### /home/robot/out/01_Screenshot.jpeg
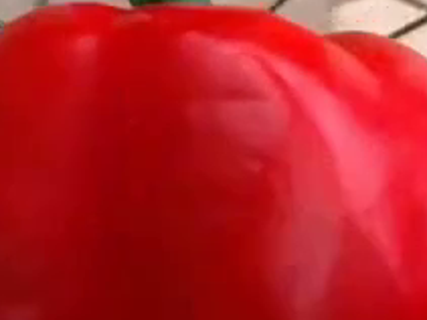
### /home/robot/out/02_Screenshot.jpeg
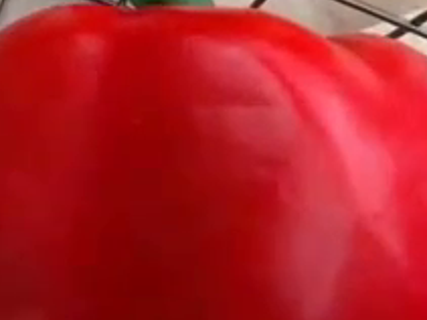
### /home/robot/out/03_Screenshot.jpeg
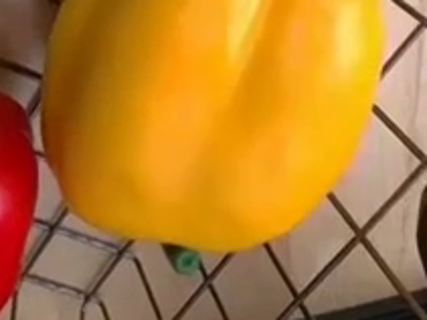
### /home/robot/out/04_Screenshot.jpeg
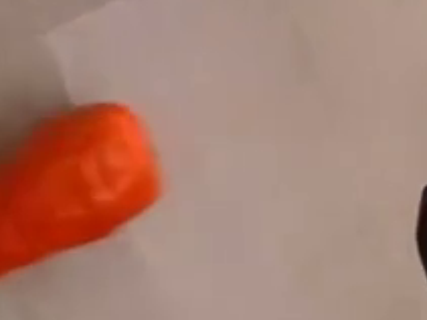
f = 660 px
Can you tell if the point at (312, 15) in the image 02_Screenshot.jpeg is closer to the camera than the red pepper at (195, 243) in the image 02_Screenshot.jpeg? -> no
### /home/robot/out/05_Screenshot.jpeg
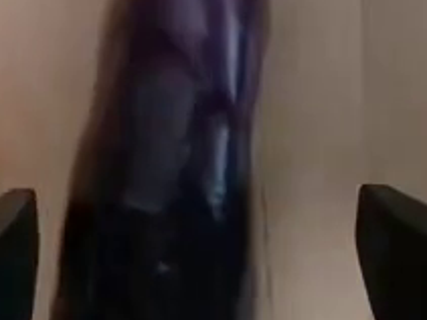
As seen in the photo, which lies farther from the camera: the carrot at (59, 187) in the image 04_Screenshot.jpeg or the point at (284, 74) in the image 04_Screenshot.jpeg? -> the point at (284, 74) in the image 04_Screenshot.jpeg
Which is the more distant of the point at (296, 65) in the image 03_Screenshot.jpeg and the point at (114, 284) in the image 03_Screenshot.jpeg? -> the point at (114, 284) in the image 03_Screenshot.jpeg
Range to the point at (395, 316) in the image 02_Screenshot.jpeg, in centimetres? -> roughly 6.6 centimeters
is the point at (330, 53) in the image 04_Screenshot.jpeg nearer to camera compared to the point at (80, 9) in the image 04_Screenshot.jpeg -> no
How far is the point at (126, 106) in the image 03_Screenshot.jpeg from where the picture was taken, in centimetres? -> roughly 13.4 centimeters
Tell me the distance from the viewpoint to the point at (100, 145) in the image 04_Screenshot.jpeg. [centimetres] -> roughly 19.9 centimeters
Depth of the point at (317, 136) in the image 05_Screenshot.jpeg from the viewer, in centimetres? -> roughly 12.2 centimeters
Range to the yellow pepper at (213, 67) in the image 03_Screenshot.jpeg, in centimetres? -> roughly 13.3 centimeters
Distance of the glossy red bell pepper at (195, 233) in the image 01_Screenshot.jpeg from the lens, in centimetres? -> roughly 6.5 centimeters
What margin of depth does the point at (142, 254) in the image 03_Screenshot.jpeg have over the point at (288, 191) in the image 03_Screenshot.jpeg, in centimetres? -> roughly 10.6 centimeters
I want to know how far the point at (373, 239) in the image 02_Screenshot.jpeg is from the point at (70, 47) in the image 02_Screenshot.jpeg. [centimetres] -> roughly 3.5 centimeters
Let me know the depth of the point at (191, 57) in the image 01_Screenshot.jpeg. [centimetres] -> roughly 6.6 centimeters
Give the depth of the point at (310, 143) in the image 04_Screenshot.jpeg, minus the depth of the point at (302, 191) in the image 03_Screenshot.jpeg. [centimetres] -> 11.6 centimeters
